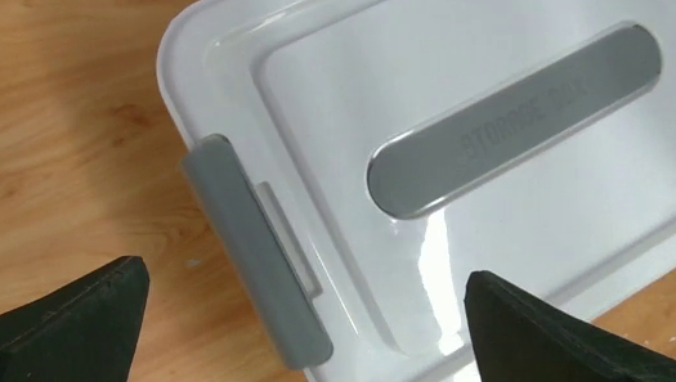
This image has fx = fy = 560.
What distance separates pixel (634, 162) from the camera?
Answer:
28.3 cm
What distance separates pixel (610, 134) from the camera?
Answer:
28.0 cm
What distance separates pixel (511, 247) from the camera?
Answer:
26.5 cm
